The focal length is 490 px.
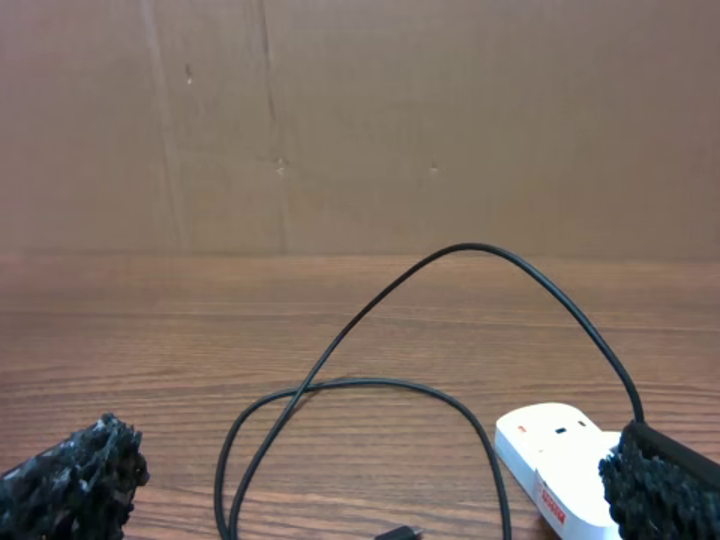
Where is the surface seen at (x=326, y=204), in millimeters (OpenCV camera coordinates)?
(-42, -83, 625)

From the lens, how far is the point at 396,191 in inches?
23.79

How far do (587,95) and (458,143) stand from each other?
0.151 meters

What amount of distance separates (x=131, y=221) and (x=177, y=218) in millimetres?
67

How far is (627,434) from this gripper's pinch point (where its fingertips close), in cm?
4.7

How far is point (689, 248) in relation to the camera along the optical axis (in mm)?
582

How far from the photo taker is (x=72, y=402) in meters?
0.400

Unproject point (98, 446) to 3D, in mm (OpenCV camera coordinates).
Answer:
(-44, 29, 83)

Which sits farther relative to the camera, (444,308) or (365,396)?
(444,308)

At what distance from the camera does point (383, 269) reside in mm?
600

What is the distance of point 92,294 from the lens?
0.573m

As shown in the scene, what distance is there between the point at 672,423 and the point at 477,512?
0.170m

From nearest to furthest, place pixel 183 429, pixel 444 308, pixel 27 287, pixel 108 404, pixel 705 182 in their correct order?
pixel 183 429
pixel 108 404
pixel 444 308
pixel 705 182
pixel 27 287

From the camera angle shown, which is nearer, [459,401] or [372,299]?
[459,401]

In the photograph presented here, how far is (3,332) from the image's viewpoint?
505 millimetres

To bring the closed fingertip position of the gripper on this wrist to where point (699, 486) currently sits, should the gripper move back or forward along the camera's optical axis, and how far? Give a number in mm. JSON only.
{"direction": "back", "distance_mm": 26}

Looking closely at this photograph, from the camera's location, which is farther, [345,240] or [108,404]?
[345,240]

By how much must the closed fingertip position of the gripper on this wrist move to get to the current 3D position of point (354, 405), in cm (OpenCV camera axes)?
(-0.8, 7.1, 28.4)

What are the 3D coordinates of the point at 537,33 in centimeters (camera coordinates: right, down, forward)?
(19.2, -25.5, 51.2)

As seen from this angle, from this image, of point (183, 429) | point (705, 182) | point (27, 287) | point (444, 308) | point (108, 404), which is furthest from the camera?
point (27, 287)

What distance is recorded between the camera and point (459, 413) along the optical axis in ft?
1.202

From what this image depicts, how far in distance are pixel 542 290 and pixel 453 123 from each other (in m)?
0.217

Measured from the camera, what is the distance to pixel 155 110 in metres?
0.606

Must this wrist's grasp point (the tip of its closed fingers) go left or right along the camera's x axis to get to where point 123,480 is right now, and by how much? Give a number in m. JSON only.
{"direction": "left", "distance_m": 0.047}

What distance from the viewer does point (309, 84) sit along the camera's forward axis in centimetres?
56.9

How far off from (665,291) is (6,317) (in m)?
0.715

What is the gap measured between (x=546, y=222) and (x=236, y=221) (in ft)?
1.310
